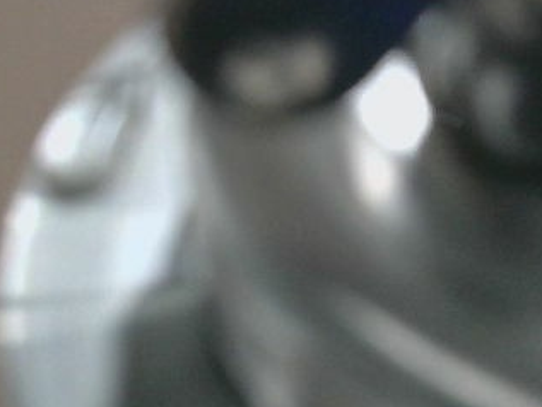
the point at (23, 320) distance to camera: 8.8 inches.
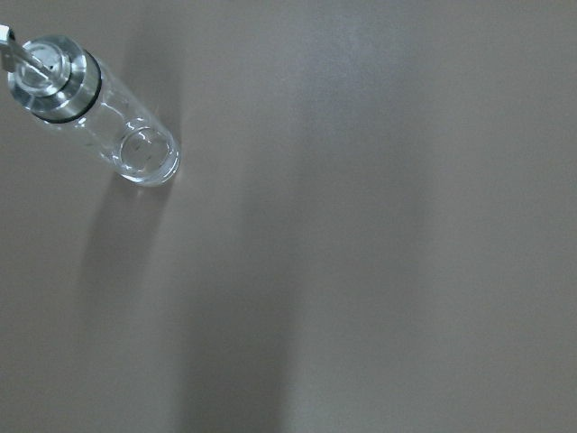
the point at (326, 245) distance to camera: 15.4 inches.
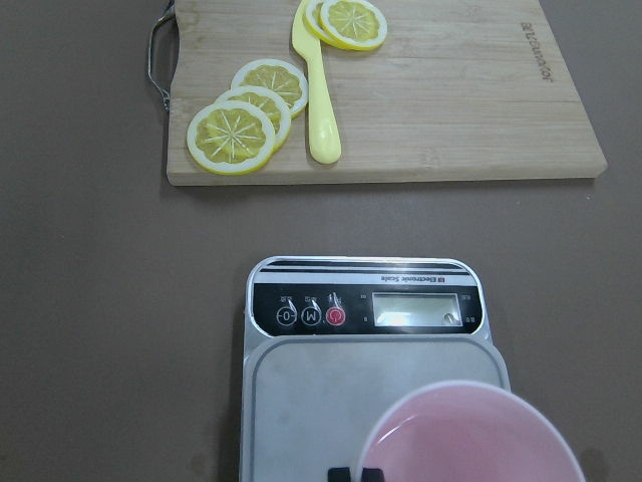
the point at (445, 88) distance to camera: 14.6 inches.
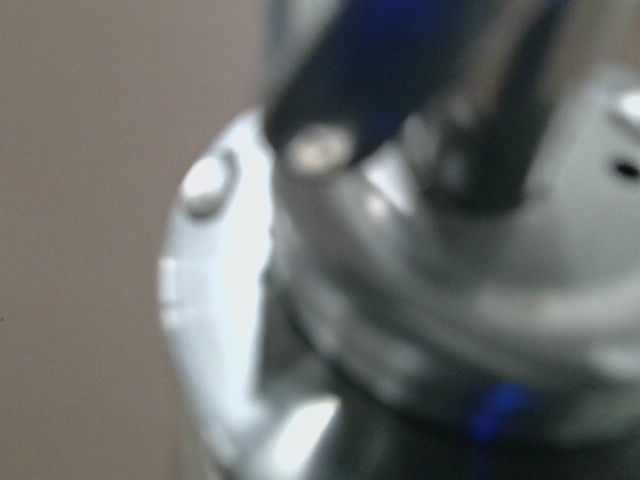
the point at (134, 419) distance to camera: 8.6 inches.
